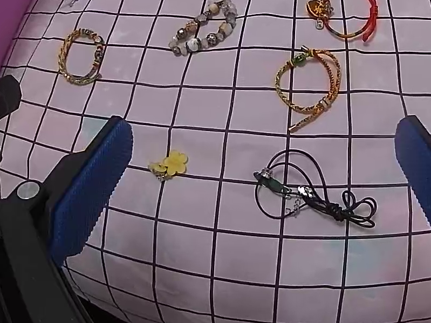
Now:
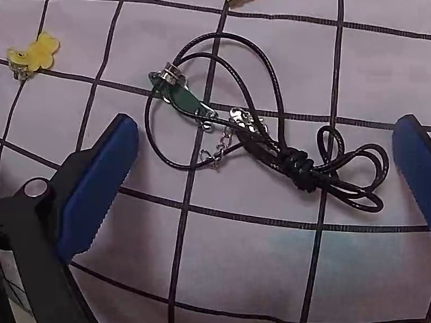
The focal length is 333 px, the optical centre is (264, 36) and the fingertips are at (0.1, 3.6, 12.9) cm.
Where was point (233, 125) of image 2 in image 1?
[300, 194]
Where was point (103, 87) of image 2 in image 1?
[226, 182]
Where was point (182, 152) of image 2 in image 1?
[276, 210]
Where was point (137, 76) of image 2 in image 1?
[245, 174]
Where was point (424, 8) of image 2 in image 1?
[398, 117]
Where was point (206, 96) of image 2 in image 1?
[284, 181]
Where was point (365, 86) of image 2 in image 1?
[365, 168]
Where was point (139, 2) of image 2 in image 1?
[237, 133]
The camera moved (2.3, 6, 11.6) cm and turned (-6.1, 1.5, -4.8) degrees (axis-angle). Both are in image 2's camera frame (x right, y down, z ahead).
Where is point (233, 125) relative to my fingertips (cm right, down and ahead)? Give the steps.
Match in image 1: (300, 194)
Lens distortion: too large to triangulate
Depth ≈ 11.6 cm
Right of the camera = (x - centre x) × depth / focal length = (233 - 264) × 11.6 / 333 = -1.1 cm
Down from the camera = (y - centre y) × depth / focal length = (125 - 36) × 11.6 / 333 = 3.1 cm
Offset = (right, down, depth) - fingertips = (-1.1, 3.1, 11.6) - (0.1, 3.6, 12.9) = (-1.2, -0.5, -1.3) cm
Would the fingertips close on that exact spot? yes
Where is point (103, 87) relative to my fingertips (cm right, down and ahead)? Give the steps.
Match in image 1: (226, 182)
Lens distortion: large, but it has little effect on this depth
Corrected for the turn = (226, 182) rotated by (6.1, -1.5, 4.8) degrees = (209, 138)
Disparity in x = 209 - 103 = 106 px
Pixels from centre = 209 - 264 = -55 px
Depth = (focal length × move right - pixels from centre × move ahead) / disparity = (333 × 2.3 - (-55) × 11.6) / 106 = (765.9 - (-638)) / 106 = 1403.9 / 106 = 13.2 cm
Right of the camera ≈ -7.0 cm
Down from the camera ≈ 2.2 cm
Offset = (right, down, depth) - fingertips = (-7.0, 2.2, 13.2) - (0.1, 3.6, 12.9) = (-7.1, -1.4, 0.3) cm
Would the fingertips close on that exact spot? no
